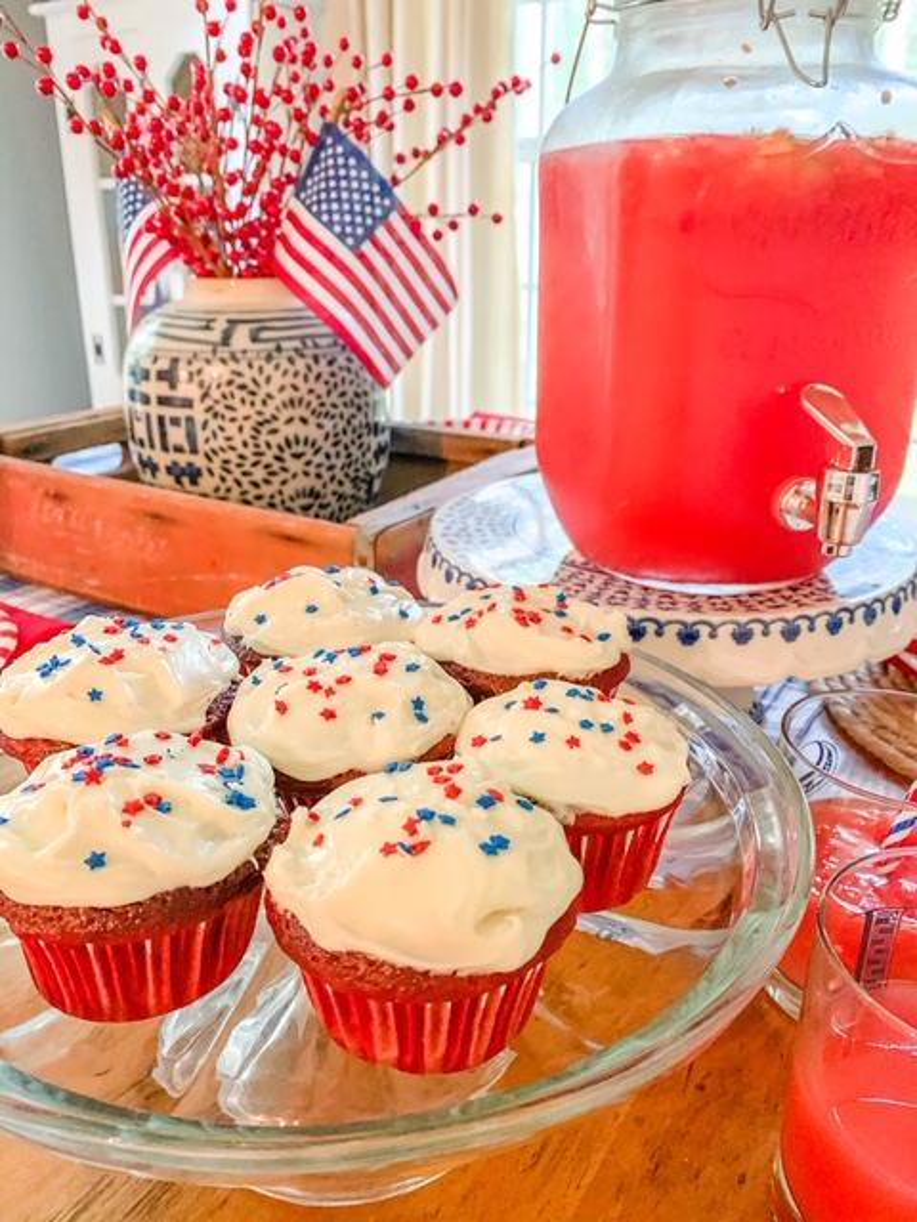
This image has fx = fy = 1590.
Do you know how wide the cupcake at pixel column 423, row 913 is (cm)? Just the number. 7.0
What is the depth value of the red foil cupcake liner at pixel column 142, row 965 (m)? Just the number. 0.380
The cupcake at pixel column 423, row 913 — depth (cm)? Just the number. 35.5
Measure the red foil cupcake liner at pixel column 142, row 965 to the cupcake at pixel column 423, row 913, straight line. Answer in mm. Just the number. 74
